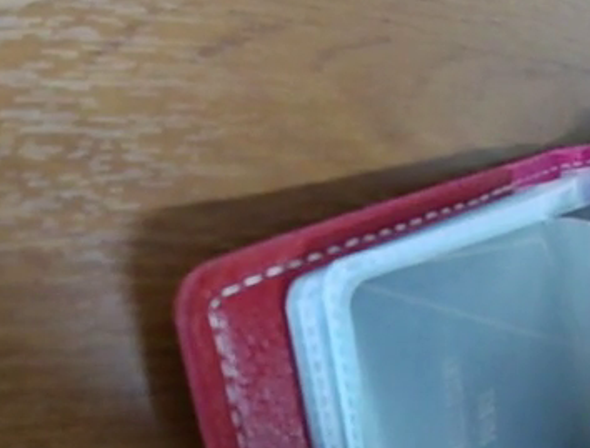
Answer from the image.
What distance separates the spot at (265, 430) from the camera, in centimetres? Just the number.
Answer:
7.8
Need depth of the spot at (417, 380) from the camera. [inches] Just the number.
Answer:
3.5
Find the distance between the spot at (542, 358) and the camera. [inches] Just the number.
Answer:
4.0
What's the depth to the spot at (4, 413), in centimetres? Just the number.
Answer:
6.7
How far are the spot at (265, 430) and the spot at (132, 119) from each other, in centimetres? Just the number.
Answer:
3.8
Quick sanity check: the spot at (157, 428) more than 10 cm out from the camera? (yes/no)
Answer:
No
